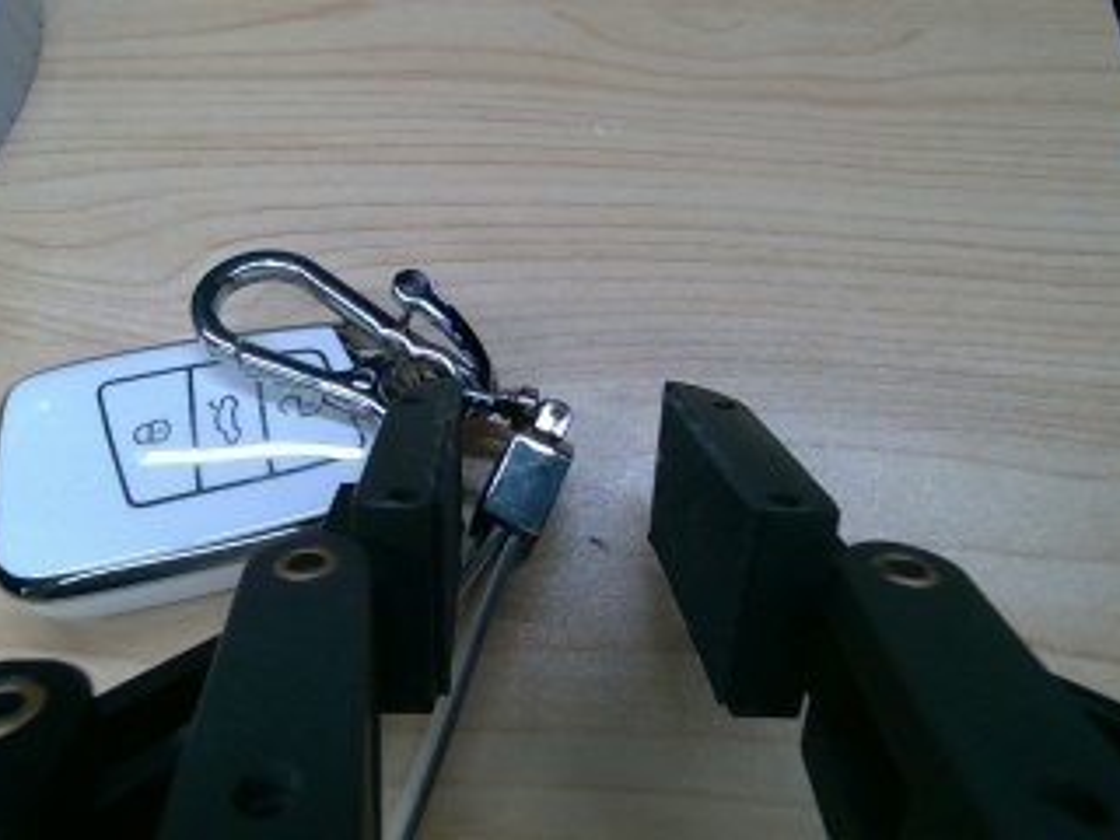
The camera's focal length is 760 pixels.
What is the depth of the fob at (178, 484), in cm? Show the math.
Physical size ≈ 3.8 cm
Edge pixels: (152, 351), (200, 591)
Size in the image = √((200 − 152)² + (591 − 351)²) = 245 px
Depth = focal length × physical size / size in the image = 760 × 3.8 / 245 = 11.8 cm
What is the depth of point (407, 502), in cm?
7.0
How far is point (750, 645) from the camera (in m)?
0.074
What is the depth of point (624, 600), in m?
0.112
